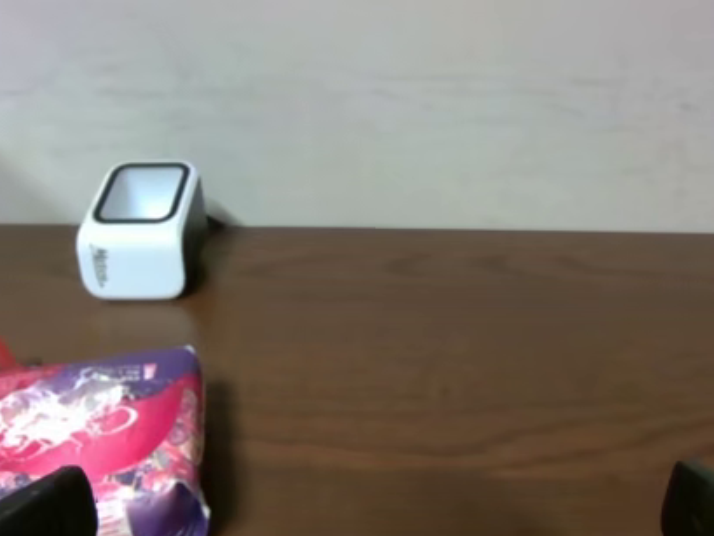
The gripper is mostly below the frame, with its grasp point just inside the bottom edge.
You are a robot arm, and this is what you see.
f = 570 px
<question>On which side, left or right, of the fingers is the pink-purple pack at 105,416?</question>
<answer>The answer is left.</answer>
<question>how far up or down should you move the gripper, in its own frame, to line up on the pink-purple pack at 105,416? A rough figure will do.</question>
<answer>It's 9cm down.</answer>
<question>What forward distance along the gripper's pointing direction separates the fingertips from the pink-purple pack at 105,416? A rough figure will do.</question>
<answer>15cm forward.</answer>
